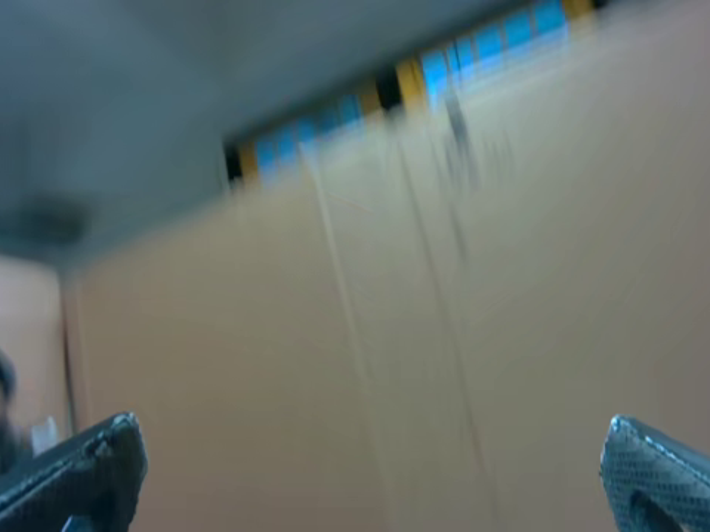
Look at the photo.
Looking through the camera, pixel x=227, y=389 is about 32.4 inches away.
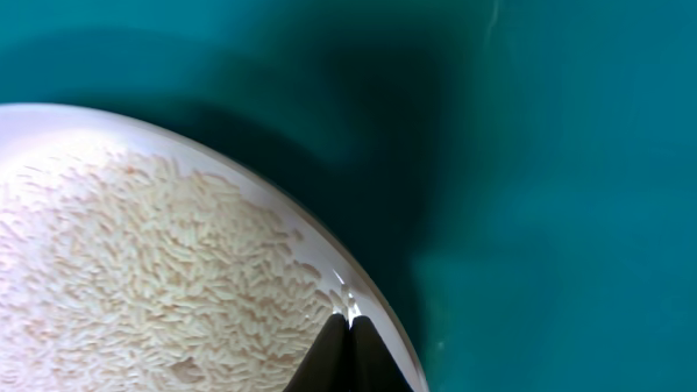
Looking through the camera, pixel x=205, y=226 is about 4.2 inches away.
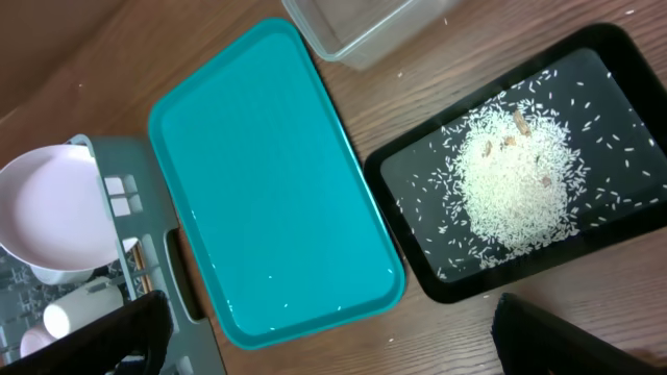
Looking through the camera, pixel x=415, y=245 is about 16.1 inches away.
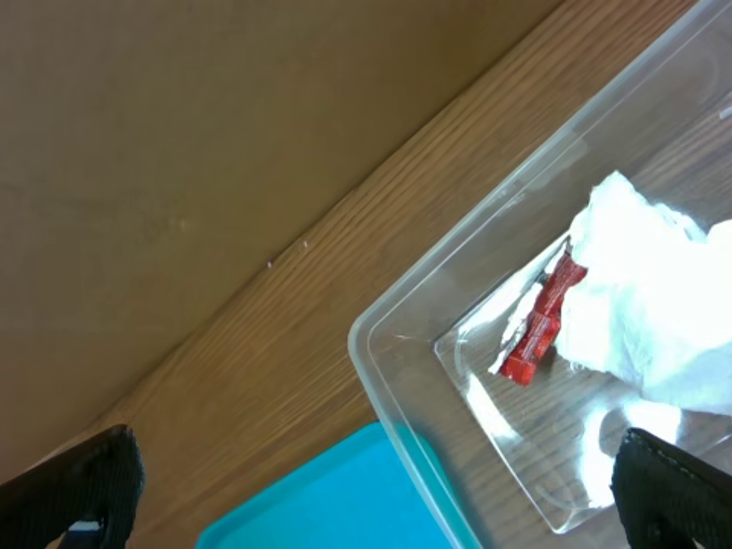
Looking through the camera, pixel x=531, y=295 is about 12.7 inches away.
